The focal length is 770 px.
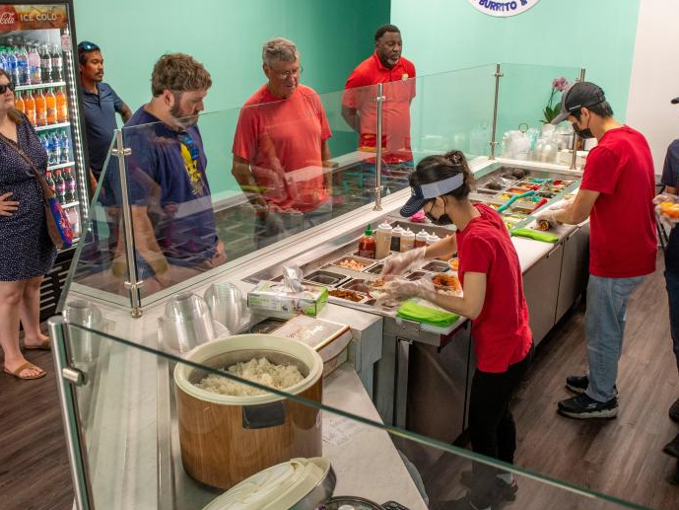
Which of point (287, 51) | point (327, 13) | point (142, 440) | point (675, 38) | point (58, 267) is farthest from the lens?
point (327, 13)

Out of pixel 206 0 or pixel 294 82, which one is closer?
pixel 294 82

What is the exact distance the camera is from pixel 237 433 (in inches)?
62.4

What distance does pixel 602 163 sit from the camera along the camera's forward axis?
3.54 metres

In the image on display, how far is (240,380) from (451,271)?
2707 mm

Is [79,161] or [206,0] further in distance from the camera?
[206,0]

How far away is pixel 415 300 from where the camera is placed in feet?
10.5

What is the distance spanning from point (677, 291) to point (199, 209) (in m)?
2.27

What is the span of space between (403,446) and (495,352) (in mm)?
1724

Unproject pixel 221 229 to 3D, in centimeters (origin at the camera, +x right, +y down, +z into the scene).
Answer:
(-52, -11, 339)

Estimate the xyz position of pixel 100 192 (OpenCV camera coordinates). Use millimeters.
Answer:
(-870, -226, 2835)

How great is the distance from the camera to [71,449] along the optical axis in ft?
4.31

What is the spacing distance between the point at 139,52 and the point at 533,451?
14.8ft

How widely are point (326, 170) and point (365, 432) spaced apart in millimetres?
2776

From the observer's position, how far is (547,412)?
409 cm

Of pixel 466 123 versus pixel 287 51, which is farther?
pixel 466 123

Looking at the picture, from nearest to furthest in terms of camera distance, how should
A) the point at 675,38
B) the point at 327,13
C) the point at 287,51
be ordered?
1. the point at 287,51
2. the point at 675,38
3. the point at 327,13

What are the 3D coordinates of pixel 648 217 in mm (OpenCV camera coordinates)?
(1515, -183, 3683)

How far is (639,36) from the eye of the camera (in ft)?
21.4

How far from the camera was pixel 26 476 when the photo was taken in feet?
11.7

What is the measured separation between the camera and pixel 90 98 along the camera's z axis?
18.3 feet

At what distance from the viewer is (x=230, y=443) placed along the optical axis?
64.3 inches

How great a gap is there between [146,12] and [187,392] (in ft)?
17.6
